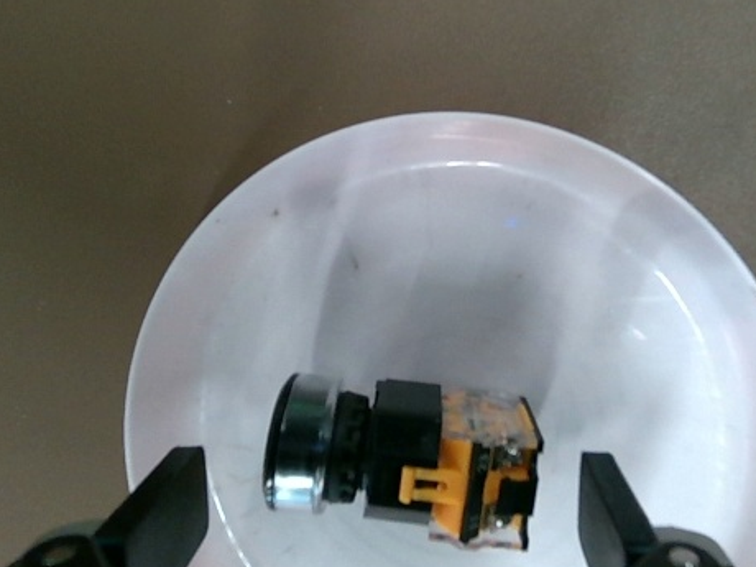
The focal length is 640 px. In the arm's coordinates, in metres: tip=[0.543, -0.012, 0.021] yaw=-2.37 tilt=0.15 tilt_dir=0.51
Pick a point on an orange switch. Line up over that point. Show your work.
Orange switch: at (405, 464)
Where the gripper would land: (399, 467)
Offset right in the image ≈ 0.003 m
Offset up in the image ≈ 0.005 m
Image right, in the arm's axes = (cos(yaw), sin(yaw)) = (cos(-2.37), sin(-2.37)) = (-0.717, -0.697)
Image up, in the arm's axes = (-sin(yaw), cos(yaw)) = (0.697, -0.717)
Move = offset right × image right + offset up × image up = 0.003 × (-0.717, -0.697) + 0.005 × (0.697, -0.717) = (0.001, -0.006) m
Goal = tip + move = (0.543, -0.012) + (0.001, -0.006) = (0.544, -0.018) m
Length of the move = √(0.001² + (-0.006)²) = 0.006 m
Lined up to begin with (within 0.02 m)? 0.006 < 0.02, so yes
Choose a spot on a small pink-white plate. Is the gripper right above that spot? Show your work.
Small pink-white plate: at (651, 299)
Where the gripper would land: (399, 467)
Offset right in the image ≈ 0.066 m
Offset up in the image ≈ 0.041 m
Image right, in the arm's axes = (cos(yaw), sin(yaw)) = (cos(-2.37), sin(-2.37)) = (-0.717, -0.697)
Image up, in the arm's axes = (-sin(yaw), cos(yaw)) = (0.697, -0.717)
Move = offset right × image right + offset up × image up = 0.066 × (-0.717, -0.697) + 0.041 × (0.697, -0.717) = (-0.019, -0.075) m
Goal = tip + move = (0.543, -0.012) + (-0.019, -0.075) = (0.524, -0.087) m
Length of the move = √((-0.019)² + (-0.075)²) = 0.077 m
Lined up (within 0.02 m)? 0.077 ≥ 0.02, so no
